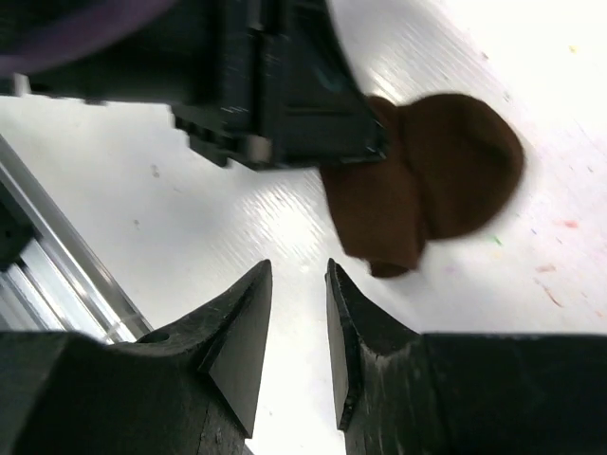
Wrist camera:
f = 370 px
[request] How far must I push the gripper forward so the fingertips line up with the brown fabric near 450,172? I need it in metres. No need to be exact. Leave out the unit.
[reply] 0.07
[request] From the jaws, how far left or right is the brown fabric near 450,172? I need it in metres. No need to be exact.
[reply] right 0.08
